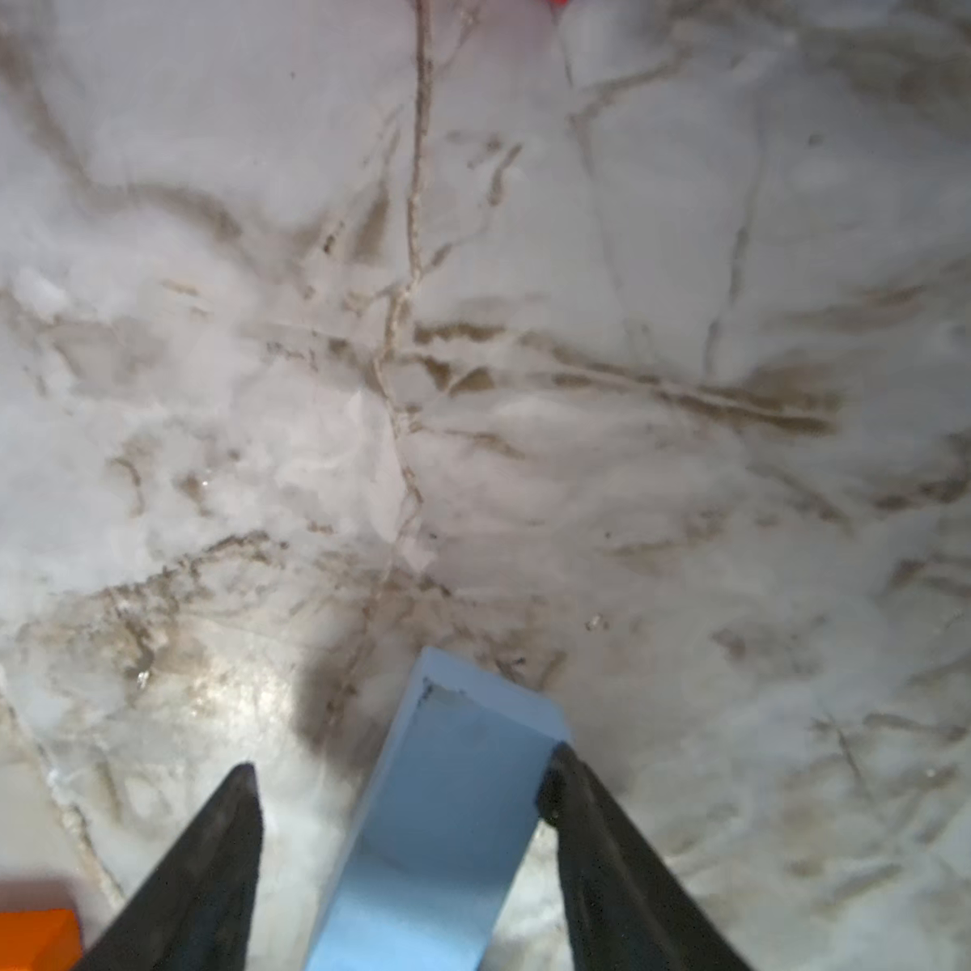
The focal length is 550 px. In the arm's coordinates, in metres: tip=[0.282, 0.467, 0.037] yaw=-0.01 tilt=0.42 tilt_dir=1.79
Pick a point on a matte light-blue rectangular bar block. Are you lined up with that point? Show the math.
Matte light-blue rectangular bar block: at (443, 823)
Spot straight below the gripper: (414, 793)
Offset right in the image: about 0.005 m
Offset up in the image: about -0.004 m
Image right, in the arm's axes = (cos(yaw), sin(yaw)) = (cos(-0.01), sin(-0.01)) = (1.000, -0.010)
Image up, in the arm's axes = (-sin(yaw), cos(yaw)) = (0.010, 1.000)
Move = offset right * image right + offset up * image up = 0.005 * (1.000, -0.010) + (-0.004) * (0.010, 1.000) = (0.005, -0.004) m
Target = tip + move = (0.282, 0.467) + (0.005, -0.004) = (0.287, 0.463) m
Length of the move = sqrt(0.005^2 + (-0.004)^2) = 0.006 m
Lined up (within 0.02 m)? 0.006 < 0.02, so yes
